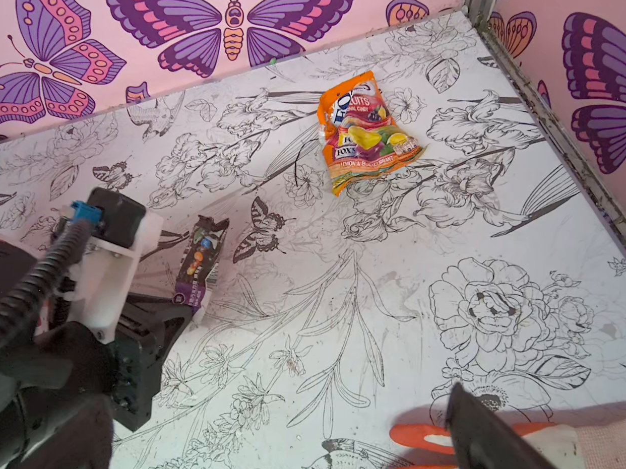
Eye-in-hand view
- Does the packet @ x=366, y=145 appear on the right-hand side relative to the gripper?
- Yes
- If the gripper moves 22 centimetres in the direction it points, is it still short of the packet @ x=366, y=145, or not?
- Yes
